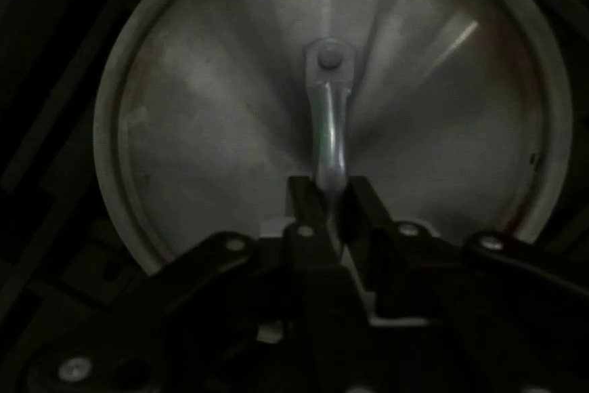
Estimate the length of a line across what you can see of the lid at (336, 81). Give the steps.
Actual size ≈ 17.1 cm
Edges: (97, 101), (562, 63)
Apparent size = √((562 − 97)² + (101 − 63)²) = 467 px
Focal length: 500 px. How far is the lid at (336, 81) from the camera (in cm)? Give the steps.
Distance = focal length × actual size / apparent size = 500 × 17.1 / 467 = 18.3 cm
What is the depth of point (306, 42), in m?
0.18
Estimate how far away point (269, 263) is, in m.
0.12
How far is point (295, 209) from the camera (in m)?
0.15
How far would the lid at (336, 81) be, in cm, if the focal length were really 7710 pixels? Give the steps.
Distance = focal length × actual size / apparent size = 7710 × 17.1 / 467 = 282.3 cm
